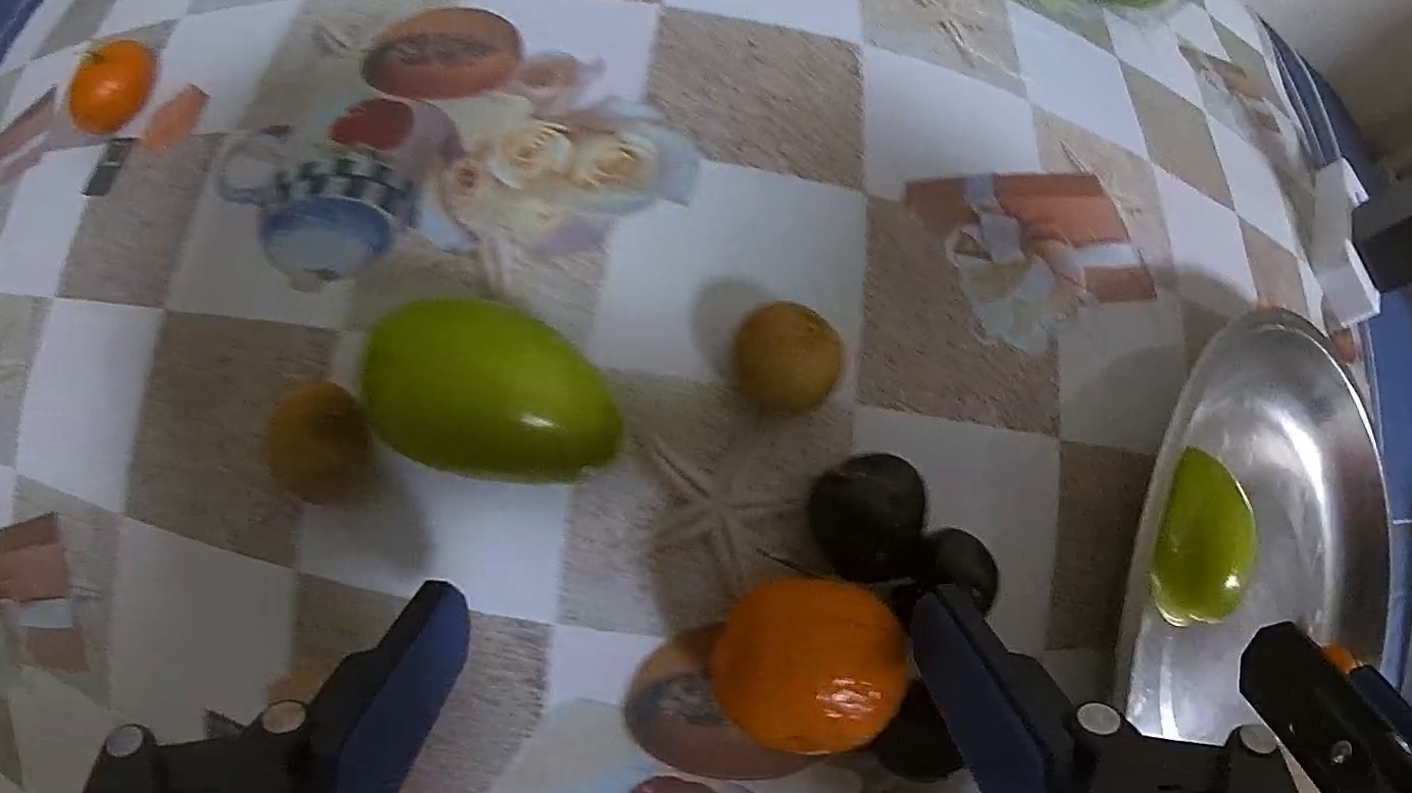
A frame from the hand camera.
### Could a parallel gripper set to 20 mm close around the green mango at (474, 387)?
No.

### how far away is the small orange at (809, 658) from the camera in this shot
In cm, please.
~11.0 cm.

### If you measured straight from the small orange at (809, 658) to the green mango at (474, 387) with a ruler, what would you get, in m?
~0.081 m.

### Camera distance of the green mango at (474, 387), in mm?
~113 mm.

